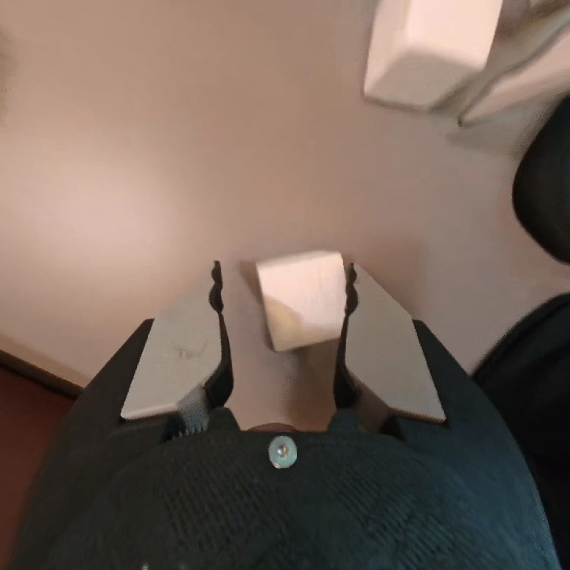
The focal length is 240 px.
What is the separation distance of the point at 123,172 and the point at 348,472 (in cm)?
19.6

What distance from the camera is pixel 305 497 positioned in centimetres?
4.4

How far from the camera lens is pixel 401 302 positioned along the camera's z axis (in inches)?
7.98

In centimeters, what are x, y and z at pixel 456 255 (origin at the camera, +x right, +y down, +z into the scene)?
(14.5, -2.5, 20.2)

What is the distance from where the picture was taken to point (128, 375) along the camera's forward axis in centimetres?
6.9

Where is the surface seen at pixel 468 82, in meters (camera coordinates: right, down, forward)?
(0.137, -0.151, 0.178)

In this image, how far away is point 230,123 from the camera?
6.33 inches

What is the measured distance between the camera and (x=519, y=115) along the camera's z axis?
18.8 cm

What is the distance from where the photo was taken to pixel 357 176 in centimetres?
17.9

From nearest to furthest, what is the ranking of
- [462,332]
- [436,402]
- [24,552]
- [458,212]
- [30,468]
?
1. [24,552]
2. [436,402]
3. [30,468]
4. [458,212]
5. [462,332]

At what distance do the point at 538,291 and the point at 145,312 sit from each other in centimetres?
33.8

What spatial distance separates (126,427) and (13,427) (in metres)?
0.184

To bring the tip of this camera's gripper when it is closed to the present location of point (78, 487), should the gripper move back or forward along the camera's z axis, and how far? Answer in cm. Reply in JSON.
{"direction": "back", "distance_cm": 10.4}

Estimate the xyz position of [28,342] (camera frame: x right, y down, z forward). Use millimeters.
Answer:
(-179, 40, 167)

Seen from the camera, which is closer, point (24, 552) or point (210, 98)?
point (24, 552)

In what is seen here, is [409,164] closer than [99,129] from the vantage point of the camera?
No

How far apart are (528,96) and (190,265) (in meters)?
0.219

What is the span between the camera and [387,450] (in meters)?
0.050

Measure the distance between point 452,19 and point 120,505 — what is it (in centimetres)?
22.4

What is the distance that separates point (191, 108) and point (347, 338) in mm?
174

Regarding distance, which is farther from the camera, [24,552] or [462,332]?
[462,332]

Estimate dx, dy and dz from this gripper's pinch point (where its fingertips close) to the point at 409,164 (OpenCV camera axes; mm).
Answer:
(95, -77, 31)

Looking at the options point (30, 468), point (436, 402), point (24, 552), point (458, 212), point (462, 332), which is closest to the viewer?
point (24, 552)

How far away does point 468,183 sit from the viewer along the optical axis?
0.631 ft

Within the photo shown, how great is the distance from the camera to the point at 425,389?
0.066m

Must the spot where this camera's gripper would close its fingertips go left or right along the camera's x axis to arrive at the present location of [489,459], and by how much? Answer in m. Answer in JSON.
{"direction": "right", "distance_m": 0.045}

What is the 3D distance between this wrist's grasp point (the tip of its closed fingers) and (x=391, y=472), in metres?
0.119
